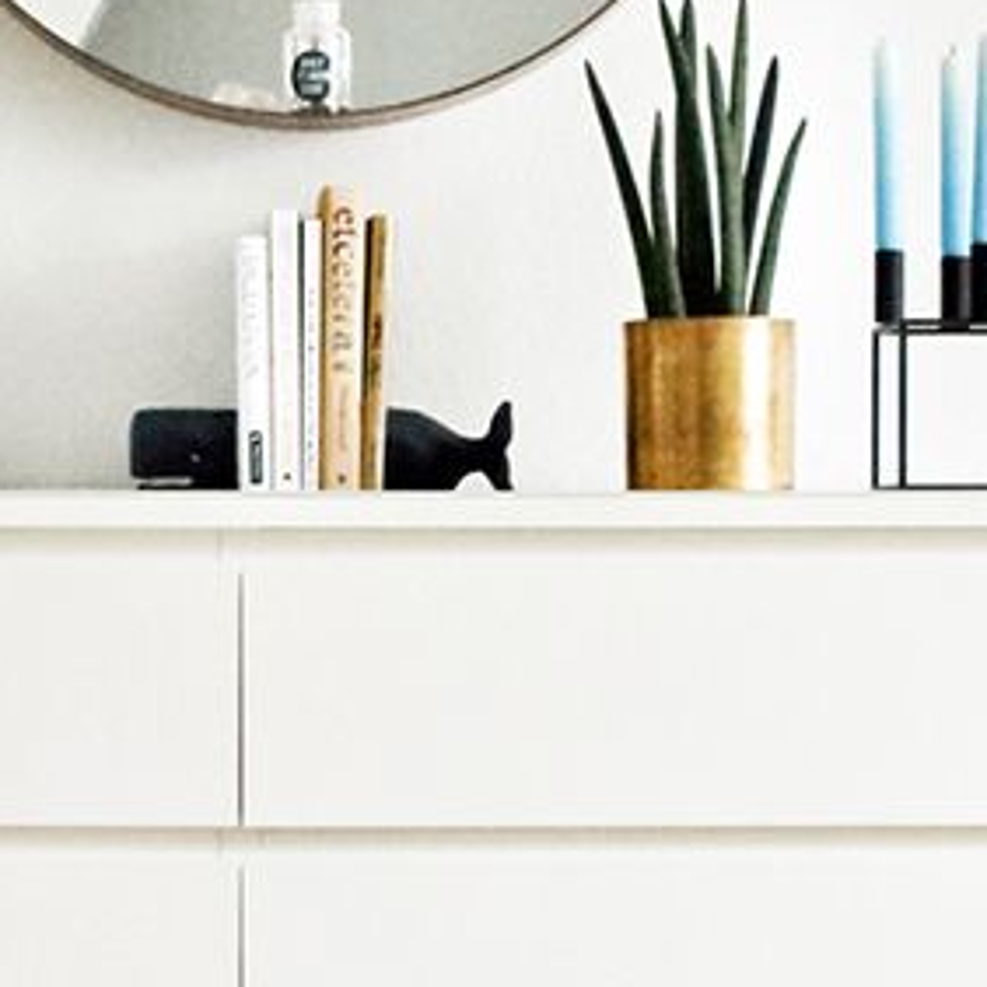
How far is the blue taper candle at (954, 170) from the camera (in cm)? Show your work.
Endpoints: (951, 57), (954, 257)
Real size ~ 17.7 cm
Size in pixels = sqrt((954 - 951)**2 + (257 - 57)**2) = 200 px
Focal length ~ 2390 px
Distance from the camera = focal length * real size / size in pixels = 2390 * 17.7 / 200 = 211.5 cm
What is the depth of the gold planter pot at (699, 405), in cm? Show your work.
Endpoints: (711, 317), (711, 494)
Real size ~ 15.4 cm
Size in pixels = 494 - 317 = 177 px
Distance from the camera = focal length * real size / size in pixels = 2390 * 15.4 / 177 = 207.9 cm
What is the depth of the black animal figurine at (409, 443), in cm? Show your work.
Endpoints: (129, 448), (511, 448)
Real size ~ 35.1 cm
Size in pixels = 511 - 129 = 382 px
Distance from the camera = focal length * real size / size in pixels = 2390 * 35.1 / 382 = 219.6 cm
